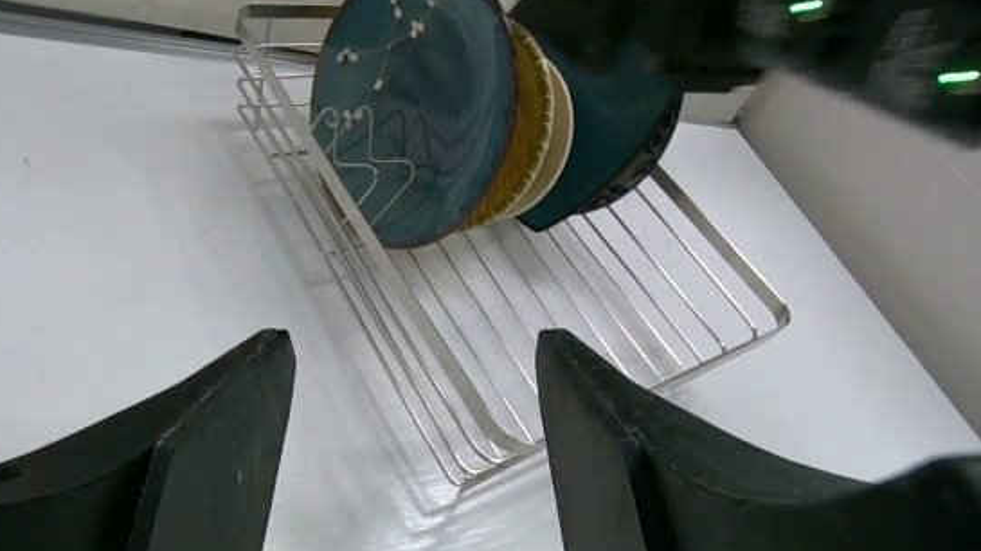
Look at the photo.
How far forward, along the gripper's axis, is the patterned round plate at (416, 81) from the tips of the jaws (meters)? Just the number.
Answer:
0.34
